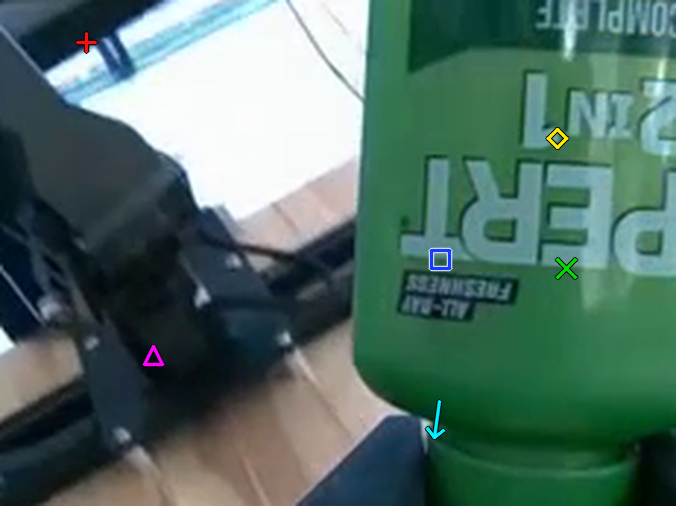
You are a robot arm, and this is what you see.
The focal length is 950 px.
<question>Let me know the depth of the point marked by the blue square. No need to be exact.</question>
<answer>approx. 9 cm</answer>
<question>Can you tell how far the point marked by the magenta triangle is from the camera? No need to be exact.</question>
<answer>approx. 57 cm</answer>
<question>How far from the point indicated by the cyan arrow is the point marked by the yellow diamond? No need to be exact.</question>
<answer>approx. 3 cm</answer>
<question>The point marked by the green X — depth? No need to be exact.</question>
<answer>approx. 8 cm</answer>
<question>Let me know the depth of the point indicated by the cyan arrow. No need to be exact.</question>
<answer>approx. 9 cm</answer>
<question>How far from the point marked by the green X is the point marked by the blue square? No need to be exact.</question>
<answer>approx. 1 cm</answer>
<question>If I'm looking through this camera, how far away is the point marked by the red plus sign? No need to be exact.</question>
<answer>approx. 92 cm</answer>
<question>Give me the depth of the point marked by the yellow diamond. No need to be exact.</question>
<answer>approx. 8 cm</answer>
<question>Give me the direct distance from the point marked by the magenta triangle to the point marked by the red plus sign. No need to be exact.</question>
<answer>approx. 46 cm</answer>
